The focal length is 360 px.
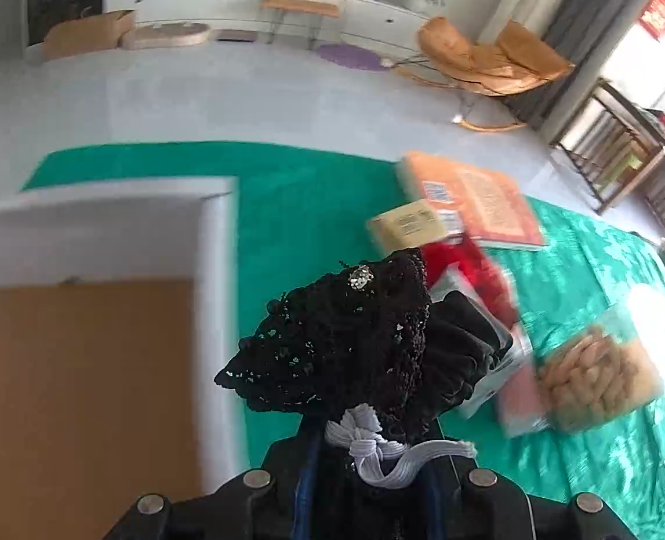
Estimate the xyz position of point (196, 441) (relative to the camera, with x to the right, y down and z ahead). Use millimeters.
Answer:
(-106, 125, 232)

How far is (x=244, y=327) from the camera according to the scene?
315 mm

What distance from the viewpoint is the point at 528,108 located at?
84.68 inches

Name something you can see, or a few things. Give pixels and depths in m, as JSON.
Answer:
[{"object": "green-covered worktop", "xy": [305, 212], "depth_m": 0.417}, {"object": "white box", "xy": [73, 212], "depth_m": 0.226}]

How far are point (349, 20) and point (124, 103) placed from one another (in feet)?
5.131

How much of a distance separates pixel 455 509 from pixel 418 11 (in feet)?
9.297

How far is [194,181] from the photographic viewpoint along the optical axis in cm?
26.2

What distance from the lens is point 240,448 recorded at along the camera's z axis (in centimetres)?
24.9

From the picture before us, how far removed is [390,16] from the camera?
201.2cm

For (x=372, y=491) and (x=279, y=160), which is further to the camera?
(x=279, y=160)

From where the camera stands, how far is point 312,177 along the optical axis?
456mm

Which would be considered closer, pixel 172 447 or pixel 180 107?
pixel 172 447

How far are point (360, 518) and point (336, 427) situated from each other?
0.098 ft

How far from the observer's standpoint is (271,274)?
13.99 inches

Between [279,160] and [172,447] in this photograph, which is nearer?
[172,447]

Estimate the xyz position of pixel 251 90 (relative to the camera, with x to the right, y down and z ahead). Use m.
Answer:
(-0.420, -0.905, 1.595)

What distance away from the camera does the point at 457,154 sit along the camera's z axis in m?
1.668

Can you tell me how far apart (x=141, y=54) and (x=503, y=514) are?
2.519 meters
